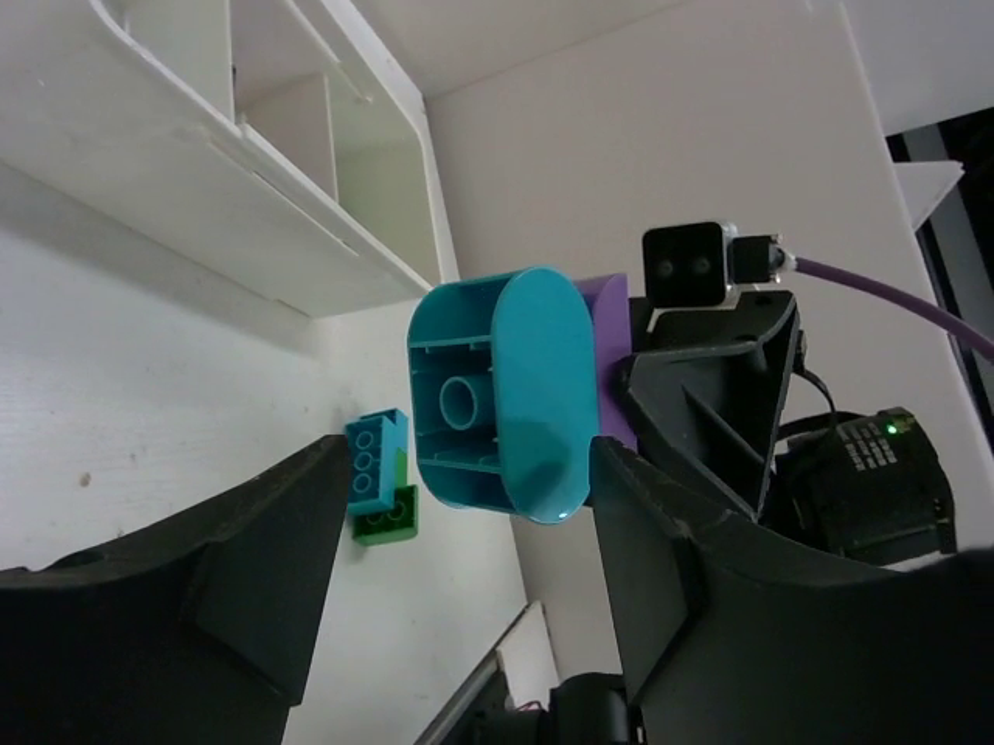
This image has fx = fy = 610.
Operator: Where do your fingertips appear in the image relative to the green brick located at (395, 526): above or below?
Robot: In the image, the fingertips are above the green brick located at (395, 526).
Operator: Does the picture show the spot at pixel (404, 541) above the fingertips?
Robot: No.
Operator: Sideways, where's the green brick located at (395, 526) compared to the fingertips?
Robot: Should be 6.4 centimeters left.
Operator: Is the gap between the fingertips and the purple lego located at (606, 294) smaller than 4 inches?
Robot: yes
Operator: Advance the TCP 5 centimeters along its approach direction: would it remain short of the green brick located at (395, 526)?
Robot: yes
